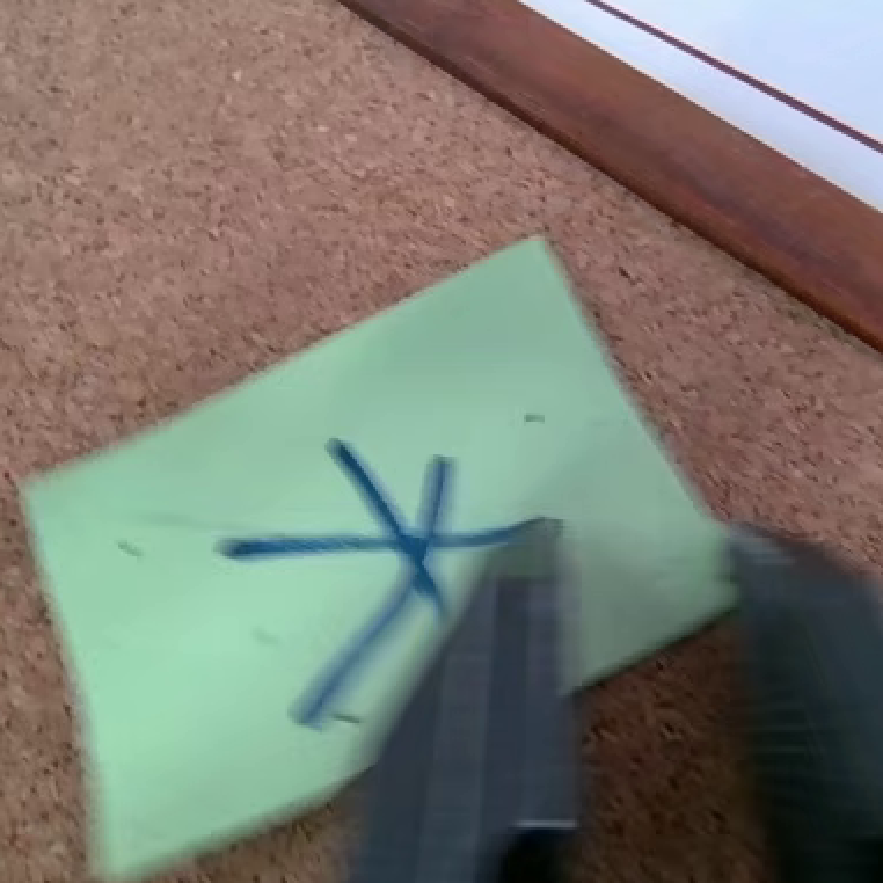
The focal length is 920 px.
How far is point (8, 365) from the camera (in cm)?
12.6
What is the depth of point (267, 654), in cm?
10.5
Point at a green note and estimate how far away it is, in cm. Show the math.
Pixel: (253, 617)
Edge pixels: (79, 694), (641, 420)
Size in pixels = √((641 - 79)² + (694 - 420)²) = 625 px
Real size ≈ 7.5 cm
Depth = focal length × real size / size in pixels = 920 × 7.5 / 625 = 11.0 cm
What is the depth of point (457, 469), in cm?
11.4
